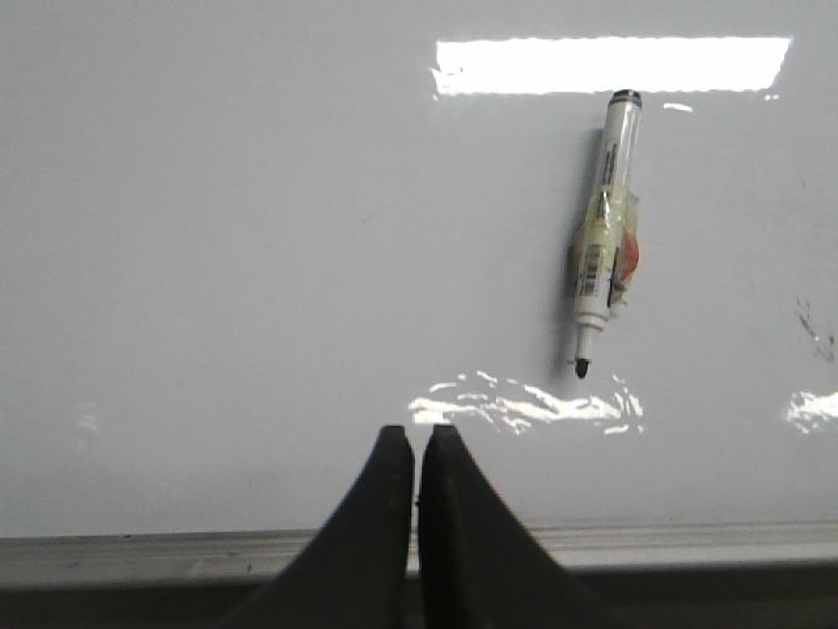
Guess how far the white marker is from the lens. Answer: 10.7 inches
